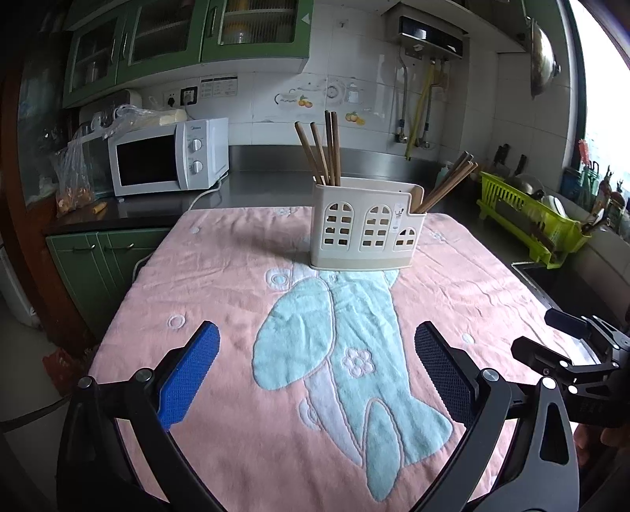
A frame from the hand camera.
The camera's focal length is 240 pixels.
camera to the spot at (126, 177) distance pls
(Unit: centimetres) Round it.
I'd say 66 cm.
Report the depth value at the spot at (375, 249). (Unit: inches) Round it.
Its depth is about 16 in.
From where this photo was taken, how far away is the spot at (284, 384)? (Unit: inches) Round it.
Looks like 9 in.
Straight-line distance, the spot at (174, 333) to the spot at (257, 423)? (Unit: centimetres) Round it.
Approximately 15 cm.
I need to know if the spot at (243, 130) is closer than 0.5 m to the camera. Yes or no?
no
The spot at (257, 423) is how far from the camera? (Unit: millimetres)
The camera is 183 mm from the spot at (257, 423).
